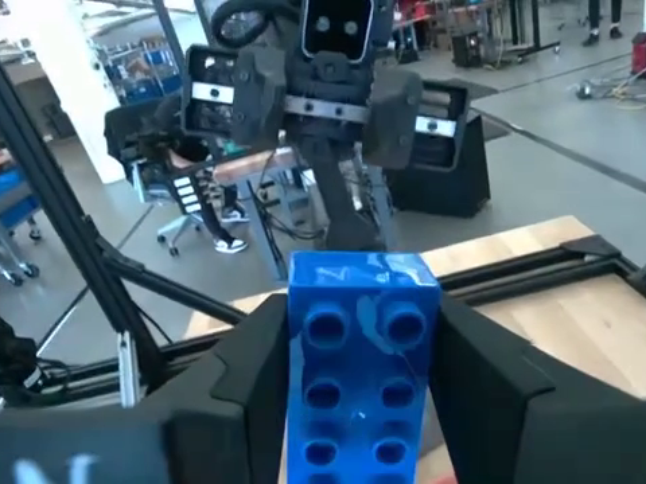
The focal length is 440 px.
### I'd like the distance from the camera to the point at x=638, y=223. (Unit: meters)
2.147

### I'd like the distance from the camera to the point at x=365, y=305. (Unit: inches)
3.5

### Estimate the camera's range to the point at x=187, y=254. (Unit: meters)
3.090

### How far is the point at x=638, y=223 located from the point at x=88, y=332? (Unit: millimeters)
3090

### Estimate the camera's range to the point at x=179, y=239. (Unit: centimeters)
336.3

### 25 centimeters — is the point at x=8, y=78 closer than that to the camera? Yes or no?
no

